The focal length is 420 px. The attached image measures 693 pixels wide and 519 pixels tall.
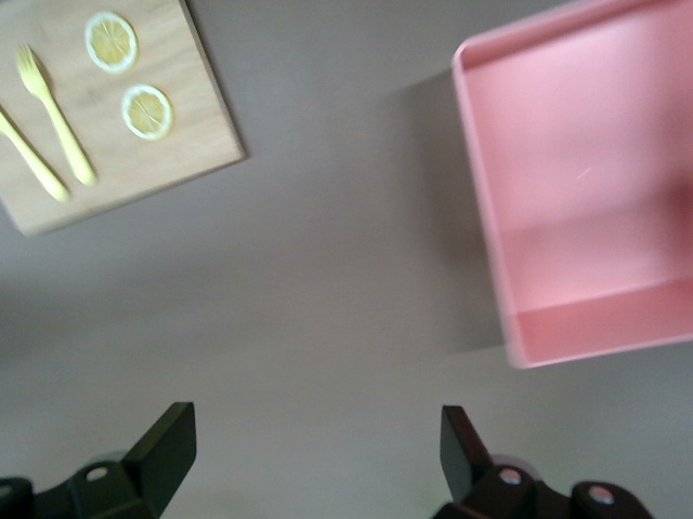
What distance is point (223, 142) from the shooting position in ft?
1.589

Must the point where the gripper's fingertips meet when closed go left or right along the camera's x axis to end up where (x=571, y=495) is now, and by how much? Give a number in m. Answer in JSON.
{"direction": "right", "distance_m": 0.064}

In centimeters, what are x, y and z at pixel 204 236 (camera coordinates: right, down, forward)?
(-18.6, -3.2, 53.7)

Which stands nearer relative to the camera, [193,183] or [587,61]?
[587,61]

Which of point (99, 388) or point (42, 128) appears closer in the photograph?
point (42, 128)

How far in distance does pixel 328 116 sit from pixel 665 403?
56.1 cm

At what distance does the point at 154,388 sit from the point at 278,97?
0.463 metres

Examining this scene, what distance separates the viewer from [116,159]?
19.92 inches

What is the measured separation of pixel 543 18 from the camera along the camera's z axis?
13.35 inches

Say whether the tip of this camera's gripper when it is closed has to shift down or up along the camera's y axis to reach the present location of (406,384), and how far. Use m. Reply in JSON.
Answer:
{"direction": "down", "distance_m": 0.110}

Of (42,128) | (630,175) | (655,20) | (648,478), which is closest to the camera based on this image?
(655,20)

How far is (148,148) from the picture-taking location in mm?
496

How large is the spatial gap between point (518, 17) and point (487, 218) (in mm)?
203

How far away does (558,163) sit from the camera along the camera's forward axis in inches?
18.00

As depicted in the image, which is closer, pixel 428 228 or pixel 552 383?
pixel 428 228

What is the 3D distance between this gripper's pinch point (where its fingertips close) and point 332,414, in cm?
47.3

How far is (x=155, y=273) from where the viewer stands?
563 millimetres

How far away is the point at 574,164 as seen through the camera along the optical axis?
45.5cm

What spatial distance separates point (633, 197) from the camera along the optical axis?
1.506 ft

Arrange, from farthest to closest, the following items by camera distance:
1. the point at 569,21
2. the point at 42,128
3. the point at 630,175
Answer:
the point at 42,128, the point at 630,175, the point at 569,21

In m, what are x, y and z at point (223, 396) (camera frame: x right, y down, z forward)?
(-0.186, 0.201, 0.619)

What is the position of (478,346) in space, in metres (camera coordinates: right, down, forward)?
(0.168, 0.111, 0.544)

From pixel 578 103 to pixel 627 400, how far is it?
387 mm

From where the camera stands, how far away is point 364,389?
586mm

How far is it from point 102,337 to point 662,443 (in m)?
0.796

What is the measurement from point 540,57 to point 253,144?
32.2 centimetres

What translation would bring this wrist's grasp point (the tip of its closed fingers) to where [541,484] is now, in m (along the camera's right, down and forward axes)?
(0.060, -0.003, -0.059)
